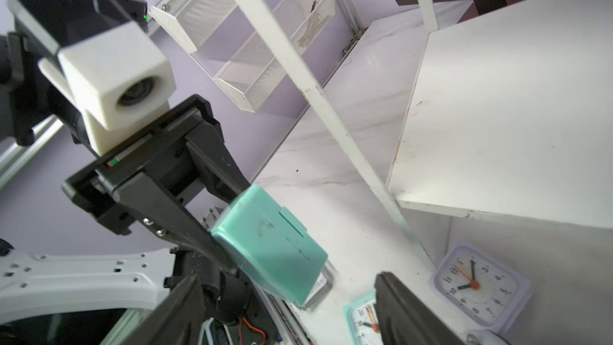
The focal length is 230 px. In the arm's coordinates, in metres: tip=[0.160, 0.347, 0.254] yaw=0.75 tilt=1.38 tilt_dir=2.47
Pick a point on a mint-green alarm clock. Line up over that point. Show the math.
Mint-green alarm clock: pixel (361, 313)
Going straight down, the gripper lands at: (367, 333)
Offset right in the picture: about -0.056 m
Offset up in the picture: about 0.055 m
Picture right, in the arm's axes = (cos(yaw), sin(yaw)) = (cos(0.75), sin(0.75)) = (0.732, 0.682)
Picture up, in the arm's axes = (-sin(yaw), cos(yaw)) = (-0.682, 0.732)
Move = offset right * picture right + offset up * picture up = -0.056 * (0.732, 0.682) + 0.055 * (-0.682, 0.732) = (-0.079, 0.002) m
New position = tip + move = (0.160, 0.347) + (-0.079, 0.002) = (0.081, 0.349) m
Length of the move = sqrt((-0.079)^2 + 0.002^2) = 0.079 m
Lined up before the move (within 0.02 m)? 0.079 >= 0.02, so no
